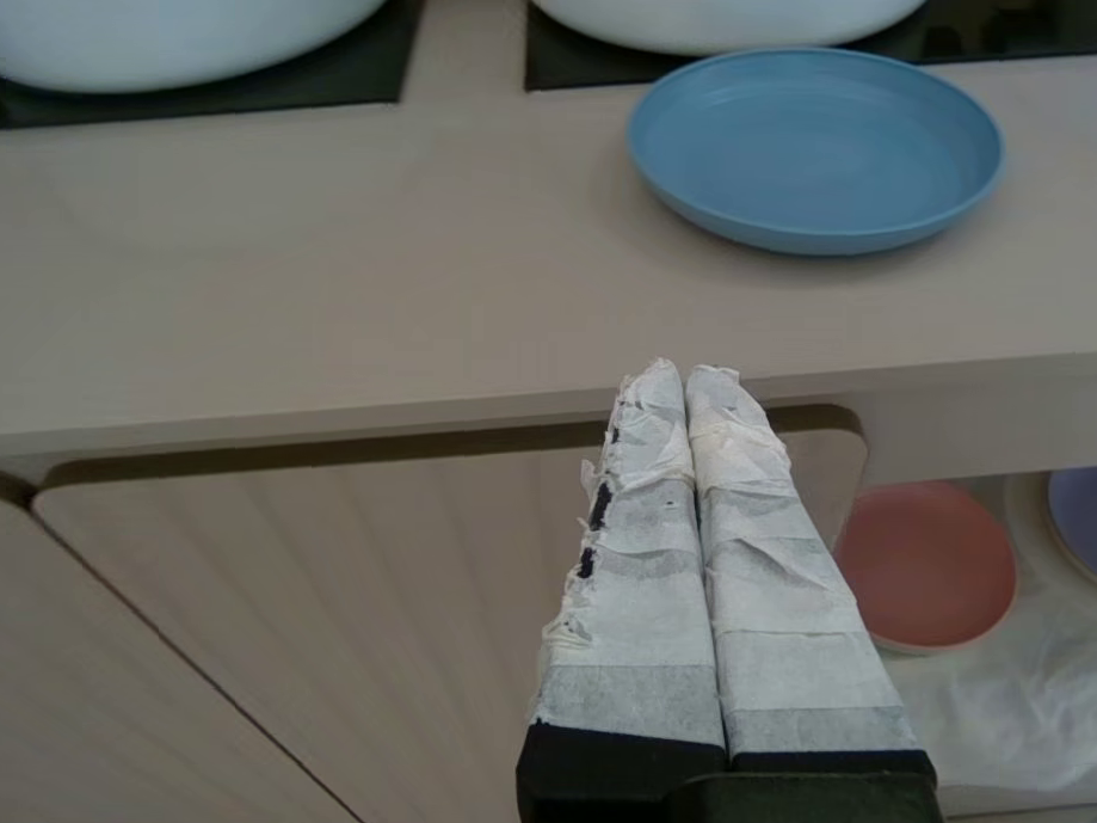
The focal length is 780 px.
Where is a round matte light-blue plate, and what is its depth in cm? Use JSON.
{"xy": [815, 151], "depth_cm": 44.0}
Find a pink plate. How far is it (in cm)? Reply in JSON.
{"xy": [928, 557], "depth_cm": 74.0}
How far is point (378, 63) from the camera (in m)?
0.543
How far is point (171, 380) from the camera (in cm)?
35.2
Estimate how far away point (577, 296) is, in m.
0.375
